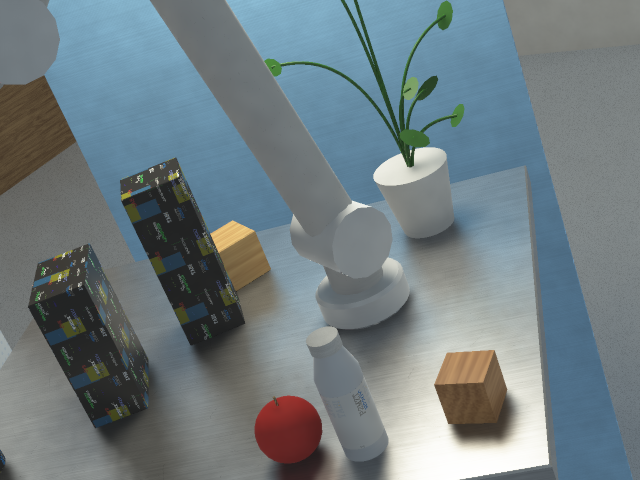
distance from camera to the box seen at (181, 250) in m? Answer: Seen from the camera, the box seen at (181, 250) lies at a depth of 1.23 m.
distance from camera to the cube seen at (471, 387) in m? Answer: Seen from the camera, the cube seen at (471, 387) lies at a depth of 0.95 m.
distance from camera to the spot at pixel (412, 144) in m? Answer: Seen from the camera, the spot at pixel (412, 144) lies at a depth of 1.21 m.
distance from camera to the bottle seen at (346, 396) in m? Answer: Seen from the camera, the bottle seen at (346, 396) lies at a depth of 0.95 m.
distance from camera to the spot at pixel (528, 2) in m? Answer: Seen from the camera, the spot at pixel (528, 2) lies at a depth of 3.99 m.
